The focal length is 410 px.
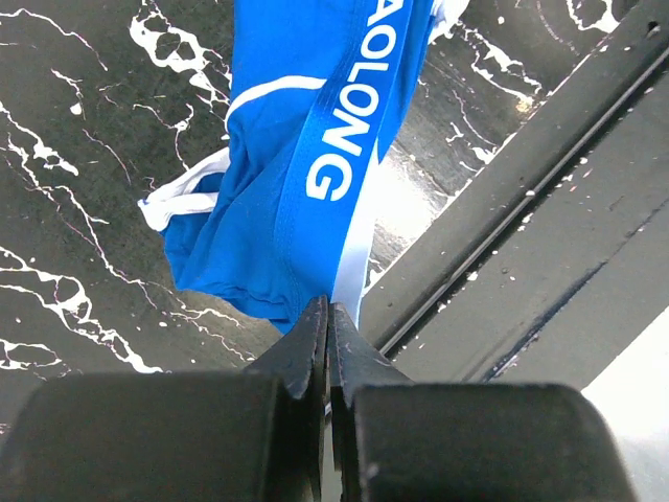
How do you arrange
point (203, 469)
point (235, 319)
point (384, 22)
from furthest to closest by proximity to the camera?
1. point (235, 319)
2. point (384, 22)
3. point (203, 469)

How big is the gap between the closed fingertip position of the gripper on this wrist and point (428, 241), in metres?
0.13

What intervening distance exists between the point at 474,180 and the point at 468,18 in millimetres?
93

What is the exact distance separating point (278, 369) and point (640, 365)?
30.3 centimetres

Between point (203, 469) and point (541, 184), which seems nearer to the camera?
point (203, 469)

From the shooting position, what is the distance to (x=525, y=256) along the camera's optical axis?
26.2cm

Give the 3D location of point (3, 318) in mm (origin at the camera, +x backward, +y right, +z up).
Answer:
(-244, -201, -38)

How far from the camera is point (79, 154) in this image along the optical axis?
0.23 metres

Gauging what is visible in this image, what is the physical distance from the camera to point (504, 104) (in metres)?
0.24

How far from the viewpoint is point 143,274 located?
246 millimetres

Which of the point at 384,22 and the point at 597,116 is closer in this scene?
the point at 384,22

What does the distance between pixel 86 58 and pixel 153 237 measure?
0.341 feet

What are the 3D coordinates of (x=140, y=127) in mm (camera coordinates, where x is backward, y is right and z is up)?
(-230, -111, 73)

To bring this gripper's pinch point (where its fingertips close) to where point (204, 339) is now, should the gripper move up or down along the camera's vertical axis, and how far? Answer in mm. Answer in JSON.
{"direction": "down", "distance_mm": 34}

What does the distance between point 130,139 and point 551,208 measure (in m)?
0.26

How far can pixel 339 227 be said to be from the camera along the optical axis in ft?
0.48

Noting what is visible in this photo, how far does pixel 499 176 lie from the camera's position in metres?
0.26

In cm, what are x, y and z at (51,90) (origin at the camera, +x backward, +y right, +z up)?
(-22.3, -15.7, 9.1)

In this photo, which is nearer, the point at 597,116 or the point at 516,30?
the point at 516,30

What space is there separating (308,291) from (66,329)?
0.613 feet

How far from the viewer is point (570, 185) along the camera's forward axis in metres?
0.26

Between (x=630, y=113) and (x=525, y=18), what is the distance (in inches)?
3.51

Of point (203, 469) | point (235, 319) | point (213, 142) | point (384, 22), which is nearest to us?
point (203, 469)

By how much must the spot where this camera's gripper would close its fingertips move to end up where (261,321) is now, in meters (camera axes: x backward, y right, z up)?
(-0.108, -0.045, -0.023)

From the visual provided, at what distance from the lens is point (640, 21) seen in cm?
24.7

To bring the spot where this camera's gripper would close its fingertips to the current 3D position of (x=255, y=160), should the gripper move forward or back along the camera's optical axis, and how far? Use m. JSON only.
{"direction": "forward", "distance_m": 0.053}

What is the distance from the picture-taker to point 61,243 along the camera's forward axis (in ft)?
0.78
